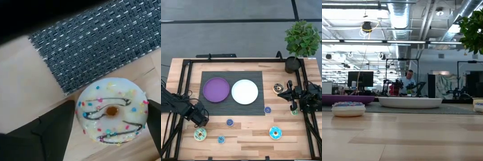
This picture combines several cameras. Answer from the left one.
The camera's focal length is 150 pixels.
Where along the depth axis is the white sprinkled donut located at (112, 117), counting from the camera?
[1] 17.3 centimetres [2] 9.1 centimetres
2
